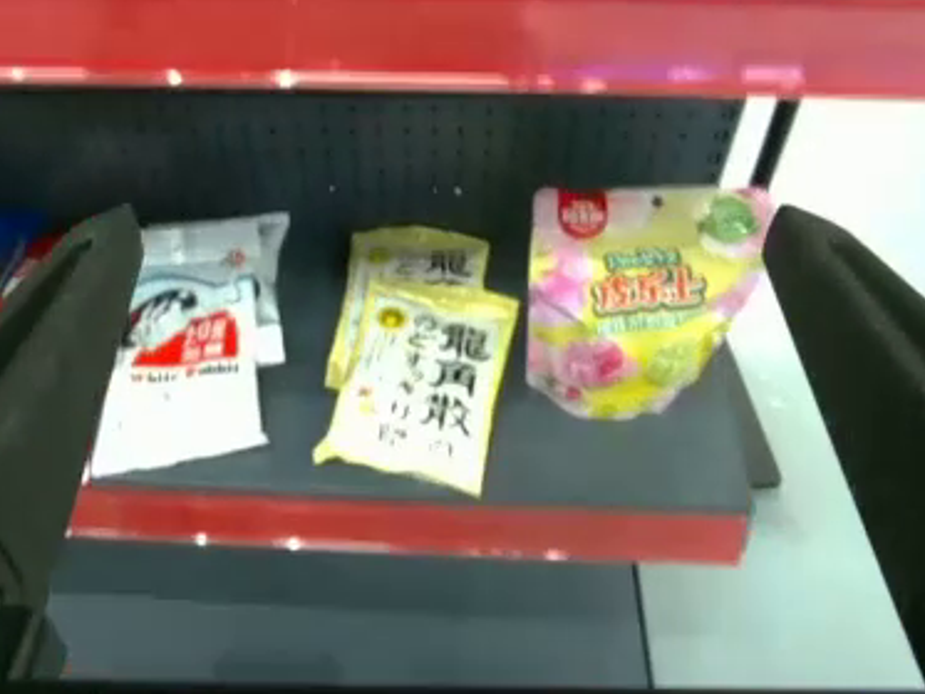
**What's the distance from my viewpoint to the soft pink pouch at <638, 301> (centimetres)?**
The soft pink pouch at <638, 301> sits about 60.2 centimetres away.

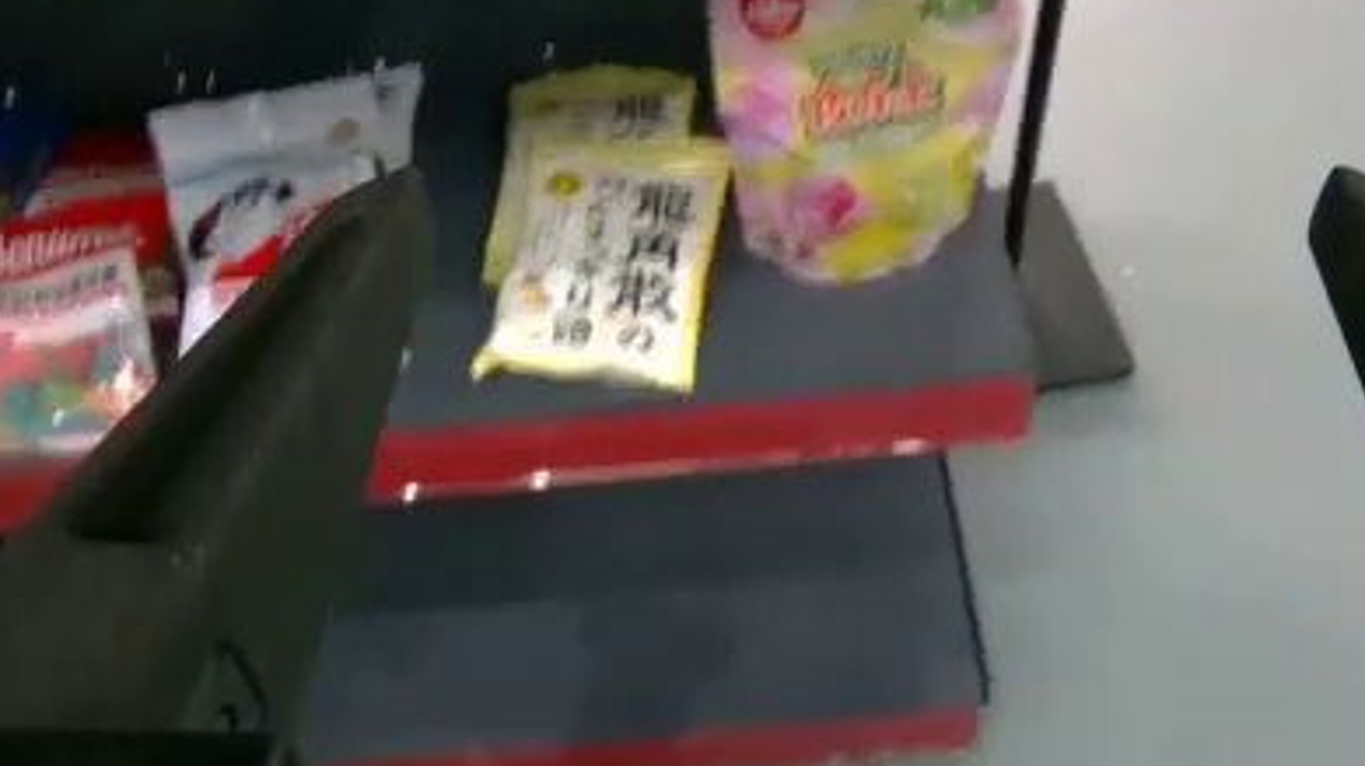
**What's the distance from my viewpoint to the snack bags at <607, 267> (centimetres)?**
The snack bags at <607, 267> sits about 71.5 centimetres away.

